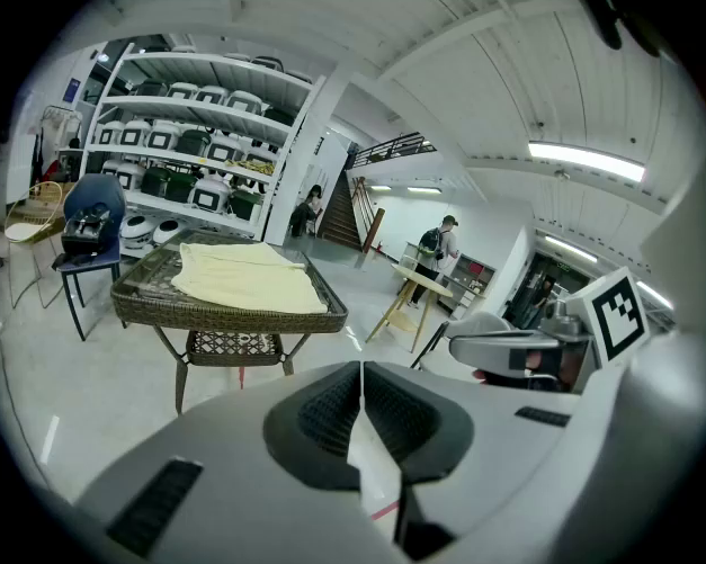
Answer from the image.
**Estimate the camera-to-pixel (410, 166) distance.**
3.89 m.

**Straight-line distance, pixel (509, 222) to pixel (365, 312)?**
3.48 m.

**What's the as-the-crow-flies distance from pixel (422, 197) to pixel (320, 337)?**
4.87 m.

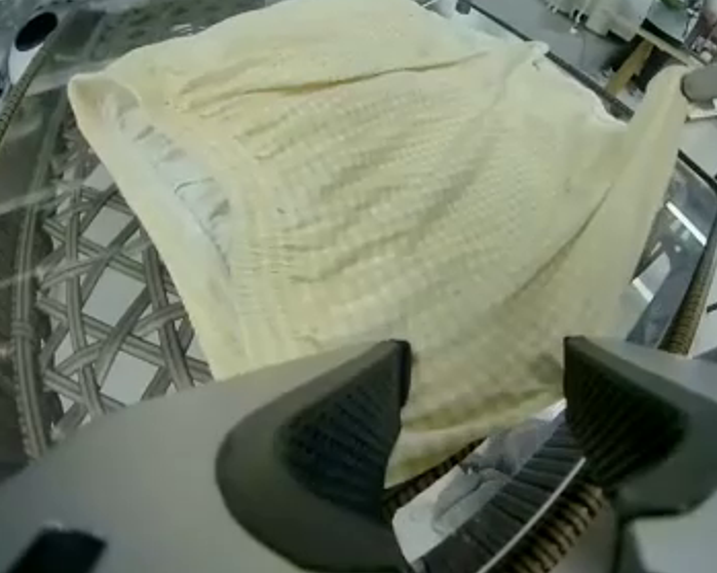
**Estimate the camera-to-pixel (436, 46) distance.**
0.24 m.

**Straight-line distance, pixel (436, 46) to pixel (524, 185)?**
0.20 m.

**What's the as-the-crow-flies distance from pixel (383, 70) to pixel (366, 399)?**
0.23 m.

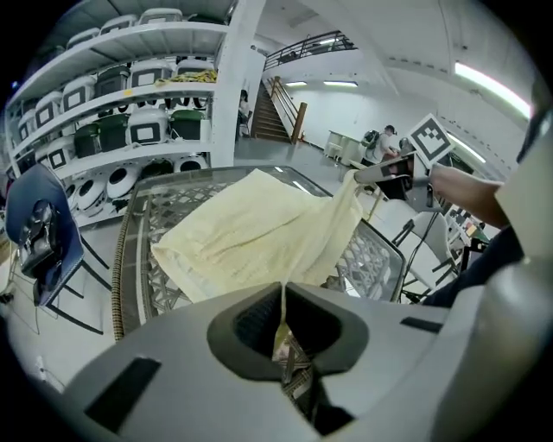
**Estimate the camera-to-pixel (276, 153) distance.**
2.62 m.

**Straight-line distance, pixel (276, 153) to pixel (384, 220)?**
2.53 m.

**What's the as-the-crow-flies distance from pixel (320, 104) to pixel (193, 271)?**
5.42 m.

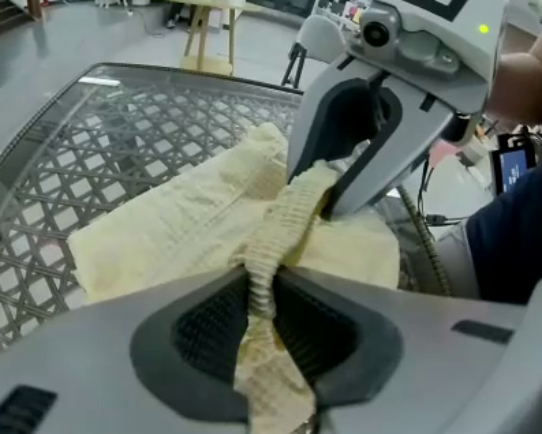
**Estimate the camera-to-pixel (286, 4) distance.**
3.35 m.

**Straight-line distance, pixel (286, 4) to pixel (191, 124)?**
5.82 m.

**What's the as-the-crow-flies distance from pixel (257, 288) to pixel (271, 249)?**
0.02 m.

